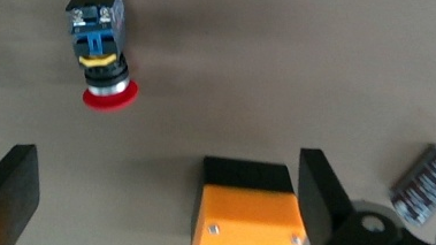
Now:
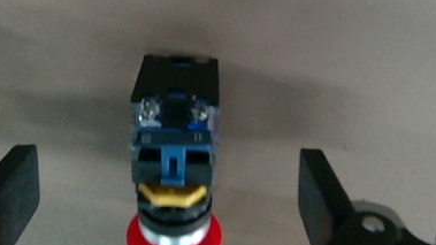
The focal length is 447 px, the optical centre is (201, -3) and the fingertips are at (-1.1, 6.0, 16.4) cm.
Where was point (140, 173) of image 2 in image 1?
[79, 50]
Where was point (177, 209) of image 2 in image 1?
[103, 70]
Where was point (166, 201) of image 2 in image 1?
[93, 63]
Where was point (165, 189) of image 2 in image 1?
[93, 57]
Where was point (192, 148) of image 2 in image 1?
[103, 33]
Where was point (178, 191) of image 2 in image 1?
[100, 57]
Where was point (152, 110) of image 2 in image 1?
[79, 15]
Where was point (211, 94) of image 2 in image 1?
[109, 3]
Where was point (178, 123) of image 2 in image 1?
[93, 20]
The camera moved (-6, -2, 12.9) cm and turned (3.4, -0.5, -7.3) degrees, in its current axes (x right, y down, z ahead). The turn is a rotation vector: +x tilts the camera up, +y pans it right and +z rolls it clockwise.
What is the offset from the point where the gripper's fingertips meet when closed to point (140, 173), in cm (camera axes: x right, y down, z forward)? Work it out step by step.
Match in image 1: (79, 50)
Lens distortion: small
With the camera's turn undone = (79, 50) rotated by (-3.4, 0.5, 7.3) degrees = (75, 61)
Parallax in y = 61 - 173 = -112 px
Pixels from centre = 61 - (-3) = 64 px
Depth = (focal length * move down - pixels from centre * move ahead) / parallax = (447 * (-2) - 64 * 12.9) / (-112) = (-894 - 825.6) / (-112) = -1719.6 / (-112) = 15.4 cm
Right of the camera = (x - centre x) * depth / focal length = (140 - 201) * 15.4 / 447 = -2.1 cm
Down from the camera = (y - centre y) * depth / focal length = (173 - (-3)) * 15.4 / 447 = 6.1 cm
Offset = (right, down, depth) - fingertips = (-2.1, 6.1, 15.4) - (-1.1, 6.0, 16.4) = (-1.0, 0.1, -1.0) cm
Would closing now pinch that exact spot? yes
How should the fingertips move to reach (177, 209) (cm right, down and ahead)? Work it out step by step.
Match in image 1: (103, 70)
Lens distortion: small
With the camera's turn undone = (103, 70) rotated by (-3.4, 0.5, 7.3) degrees = (96, 84)
Parallax in y = 84 - 209 = -125 px
Pixels from centre = 84 - (-3) = 87 px
Depth = (focal length * move down - pixels from centre * move ahead) / parallax = (447 * (-2) - 87 * 12.9) / (-125) = (-894 - 1122.3) / (-125) = -2016.3 / (-125) = 16.1 cm
Right of the camera = (x - centre x) * depth / focal length = (177 - 201) * 16.1 / 447 = -0.9 cm
Down from the camera = (y - centre y) * depth / focal length = (209 - (-3)) * 16.1 / 447 = 7.6 cm
Offset = (right, down, depth) - fingertips = (-0.9, 7.6, 16.1) - (-1.1, 6.0, 16.4) = (0.2, 1.6, -0.3) cm
Would closing now pinch that exact spot? maybe
